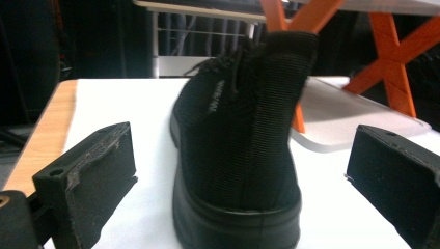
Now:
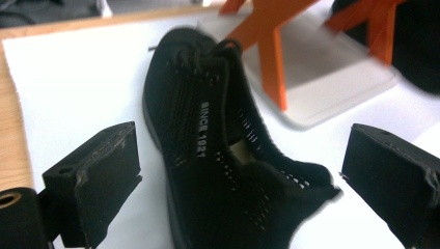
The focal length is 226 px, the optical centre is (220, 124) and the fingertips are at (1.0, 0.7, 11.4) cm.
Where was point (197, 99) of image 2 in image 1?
[215, 81]
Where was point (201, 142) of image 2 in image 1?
[214, 103]
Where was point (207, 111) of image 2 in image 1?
[222, 86]
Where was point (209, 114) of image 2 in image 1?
[224, 87]
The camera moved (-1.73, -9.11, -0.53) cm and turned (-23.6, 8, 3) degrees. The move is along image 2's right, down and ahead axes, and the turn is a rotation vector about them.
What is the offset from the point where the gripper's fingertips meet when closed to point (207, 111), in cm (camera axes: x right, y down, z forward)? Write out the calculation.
In image 1: (222, 86)
Lens distortion: small
Corrected for the turn = (222, 86) rotated by (23.6, -8, -3) degrees = (182, -24)
Disparity in y = -24 − 111 = -135 px
Pixels from centre = -24 − 124 = -148 px
Depth = (focal length × move down − pixels from centre × move ahead) / disparity = (226 × (-9.11) − (-148) × (-0.53)) / (-135) = (-2058.86 − 78.44) / (-135) = -2137.3 / (-135) = 15.8 cm
Right of the camera = (x − centre x) × depth / focal length = (207 − 220) × 15.8 / 226 = -0.9 cm
Down from the camera = (y − centre y) × depth / focal length = (111 − 124) × 15.8 / 226 = -0.9 cm
From the fingertips = (right, down, depth) − fingertips = (-0.9, -0.9, 15.8) − (1.0, 0.7, 11.4) = (-1.9, -1.6, 4.4) cm
Is that point where the fingertips would close? no
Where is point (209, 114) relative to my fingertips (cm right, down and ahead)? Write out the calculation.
In image 1: (224, 87)
Lens distortion: small
Corrected for the turn = (224, 87) rotated by (23.6, -8, -3) degrees = (185, -22)
Disparity in y = -22 − 114 = -136 px
Pixels from centre = -22 − 124 = -146 px
Depth = (focal length × move down − pixels from centre × move ahead) / disparity = (226 × (-9.11) − (-146) × (-0.53)) / (-136) = (-2058.86 − 77.38) / (-136) = -2136.24 / (-136) = 15.7 cm
Right of the camera = (x − centre x) × depth / focal length = (209 − 220) × 15.7 / 226 = -0.8 cm
Down from the camera = (y − centre y) × depth / focal length = (114 − 124) × 15.7 / 226 = -0.7 cm
From the fingertips = (right, down, depth) − fingertips = (-0.8, -0.7, 15.7) − (1.0, 0.7, 11.4) = (-1.8, -1.4, 4.3) cm
Is that point where the fingertips would close? no
